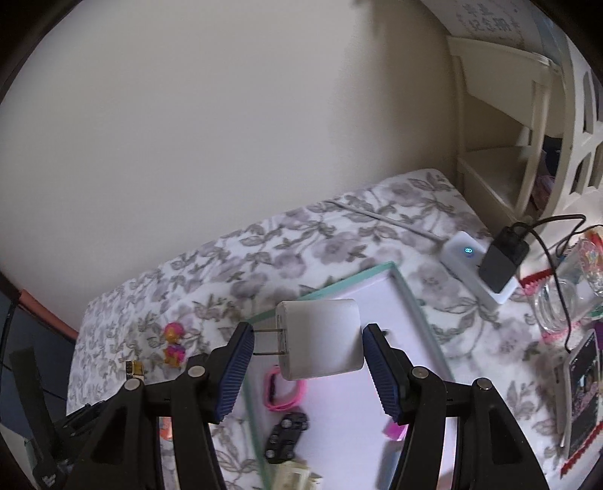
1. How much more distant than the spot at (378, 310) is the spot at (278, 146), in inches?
The spot at (278, 146) is farther by 3.6 inches.
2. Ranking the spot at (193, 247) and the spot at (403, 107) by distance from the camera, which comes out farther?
The spot at (193, 247) is the farther one.
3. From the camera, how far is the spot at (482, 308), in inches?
Depth: 8.9 inches.
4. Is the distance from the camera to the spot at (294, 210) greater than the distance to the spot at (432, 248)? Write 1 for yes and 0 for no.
1
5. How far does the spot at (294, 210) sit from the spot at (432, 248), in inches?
10.5 inches or so.
